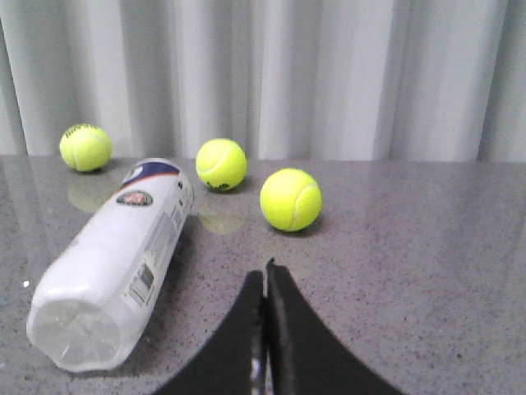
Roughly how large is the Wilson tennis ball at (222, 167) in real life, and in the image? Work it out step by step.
Real size ≈ 6.9 cm
Endpoints: (209, 140), (232, 187)
Size in the image = √((232 − 209)² + (187 − 140)²) = 52 px
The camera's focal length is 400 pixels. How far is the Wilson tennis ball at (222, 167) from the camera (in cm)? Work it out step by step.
Depth = focal length × real size ÷ size in the image = 400 × 6.9 ÷ 52 = 53.1 cm
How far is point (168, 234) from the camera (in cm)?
33.7
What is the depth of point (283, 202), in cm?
41.6
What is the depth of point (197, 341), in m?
0.298
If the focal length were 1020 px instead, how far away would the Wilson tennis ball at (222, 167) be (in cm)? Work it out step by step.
Depth = focal length × real size ÷ size in the image = 1020 × 6.9 ÷ 52 = 135.3 cm
